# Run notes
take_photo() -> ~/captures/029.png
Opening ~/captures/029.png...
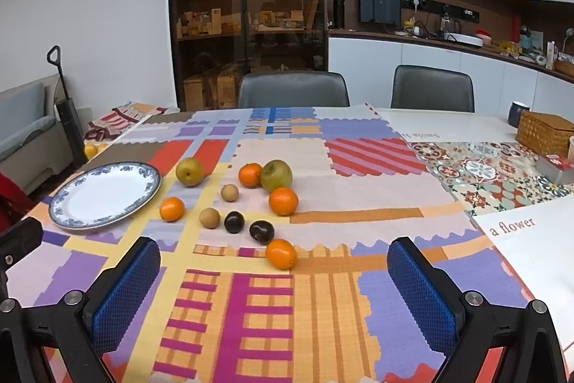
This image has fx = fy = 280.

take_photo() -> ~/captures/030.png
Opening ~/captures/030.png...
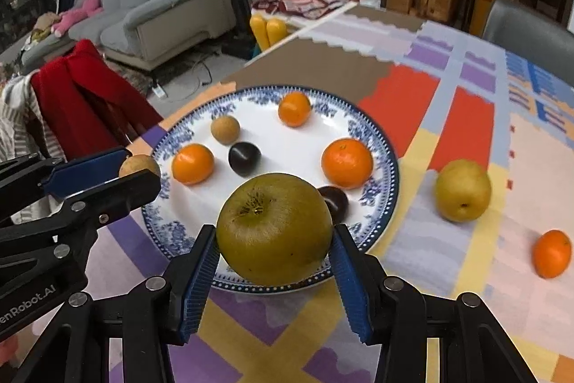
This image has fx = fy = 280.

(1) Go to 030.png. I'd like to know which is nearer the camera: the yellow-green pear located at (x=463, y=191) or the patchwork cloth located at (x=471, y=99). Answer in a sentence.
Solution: The nearer to the camera, of the yellow-green pear located at (x=463, y=191) and the patchwork cloth located at (x=471, y=99), is the yellow-green pear.
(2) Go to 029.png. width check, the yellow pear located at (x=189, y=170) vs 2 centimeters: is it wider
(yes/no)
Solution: Yes.
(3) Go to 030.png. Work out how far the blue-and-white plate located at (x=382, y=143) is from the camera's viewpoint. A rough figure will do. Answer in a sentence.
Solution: The blue-and-white plate located at (x=382, y=143) lies at roughly 23 centimeters from the camera.
